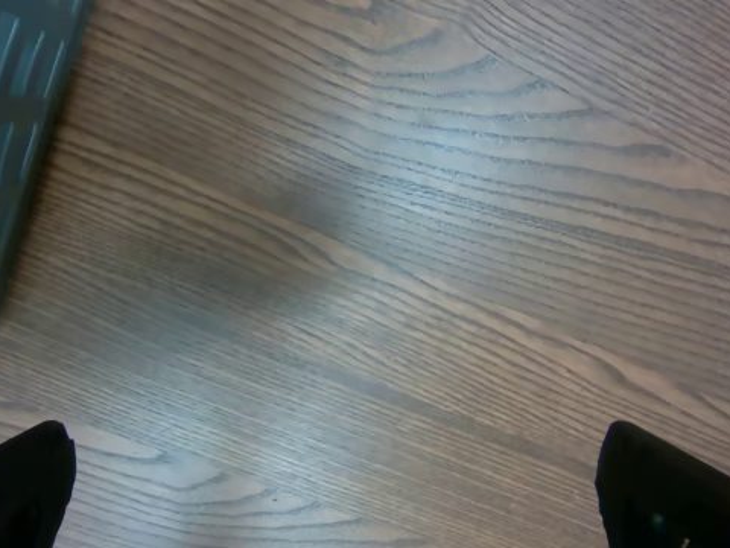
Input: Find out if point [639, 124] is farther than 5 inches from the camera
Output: Yes
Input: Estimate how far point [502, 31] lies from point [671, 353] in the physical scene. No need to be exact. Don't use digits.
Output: Nine inches
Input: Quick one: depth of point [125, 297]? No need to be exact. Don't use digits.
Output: Ten inches
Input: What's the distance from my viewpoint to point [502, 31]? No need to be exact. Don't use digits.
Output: Ten inches
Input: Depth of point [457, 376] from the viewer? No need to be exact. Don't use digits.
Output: Twelve inches
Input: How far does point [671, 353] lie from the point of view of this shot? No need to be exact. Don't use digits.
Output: Thirteen inches
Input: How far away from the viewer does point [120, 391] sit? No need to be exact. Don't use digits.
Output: Eleven inches
